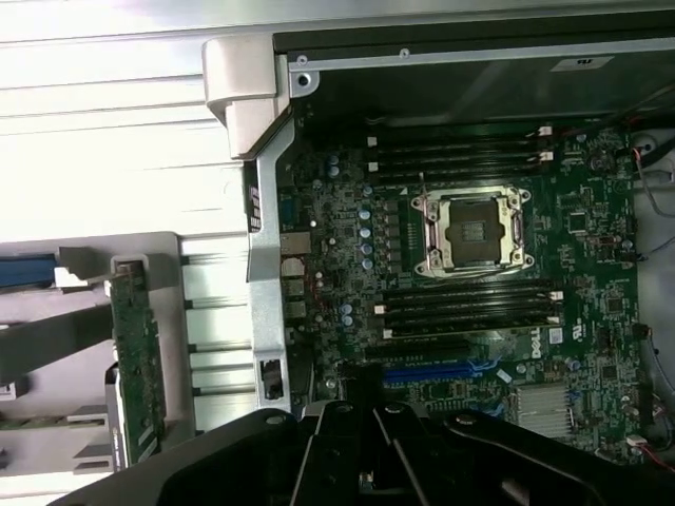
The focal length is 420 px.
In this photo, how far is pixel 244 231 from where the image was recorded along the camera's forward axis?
367mm

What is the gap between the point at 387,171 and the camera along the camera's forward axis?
345 mm

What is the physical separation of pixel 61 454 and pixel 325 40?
0.404 meters

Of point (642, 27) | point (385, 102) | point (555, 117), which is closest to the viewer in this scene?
point (642, 27)

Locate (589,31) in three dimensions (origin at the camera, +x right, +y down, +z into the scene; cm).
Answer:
(12.4, -11.2, 20.2)

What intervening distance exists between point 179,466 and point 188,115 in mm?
341

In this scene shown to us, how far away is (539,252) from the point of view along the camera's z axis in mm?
354

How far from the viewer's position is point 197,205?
1.200ft

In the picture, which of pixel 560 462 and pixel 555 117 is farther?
pixel 555 117

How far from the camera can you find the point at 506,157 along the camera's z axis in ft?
1.143

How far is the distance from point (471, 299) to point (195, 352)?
247 mm

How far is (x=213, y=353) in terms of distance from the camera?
371mm

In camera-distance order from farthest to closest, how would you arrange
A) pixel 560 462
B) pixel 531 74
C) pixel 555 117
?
pixel 555 117 > pixel 531 74 > pixel 560 462

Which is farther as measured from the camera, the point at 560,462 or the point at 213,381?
the point at 213,381

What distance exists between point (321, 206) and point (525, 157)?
6.97 inches

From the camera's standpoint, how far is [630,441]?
359 millimetres

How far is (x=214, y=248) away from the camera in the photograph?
368mm

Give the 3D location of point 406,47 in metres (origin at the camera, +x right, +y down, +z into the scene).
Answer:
(0.034, -0.102, 0.200)

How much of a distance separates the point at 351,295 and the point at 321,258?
41 mm

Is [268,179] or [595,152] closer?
[268,179]

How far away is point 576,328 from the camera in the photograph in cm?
35.6

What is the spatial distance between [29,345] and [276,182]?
0.188 m

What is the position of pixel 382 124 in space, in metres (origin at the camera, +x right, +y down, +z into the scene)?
(0.037, -0.107, 0.334)
